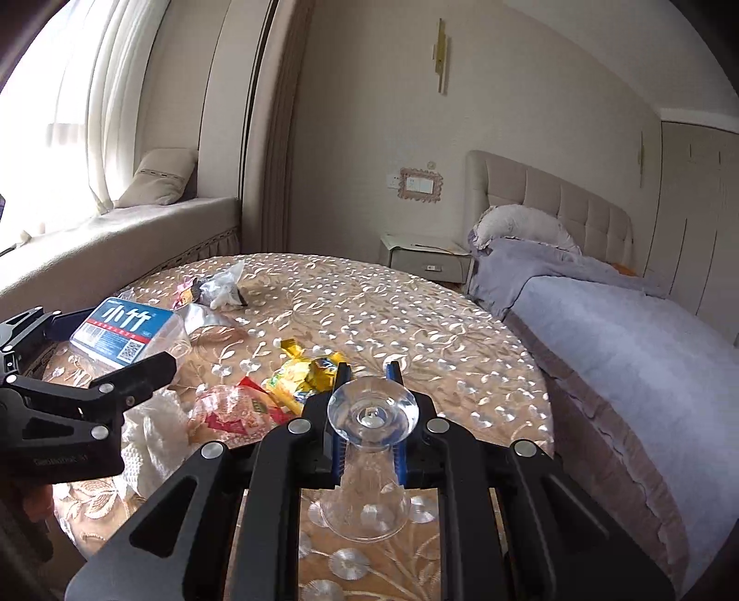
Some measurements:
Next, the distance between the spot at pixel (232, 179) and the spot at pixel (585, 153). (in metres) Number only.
2.45
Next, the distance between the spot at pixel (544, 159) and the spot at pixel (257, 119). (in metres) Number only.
1.83
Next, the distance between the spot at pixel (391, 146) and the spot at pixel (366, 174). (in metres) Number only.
0.23
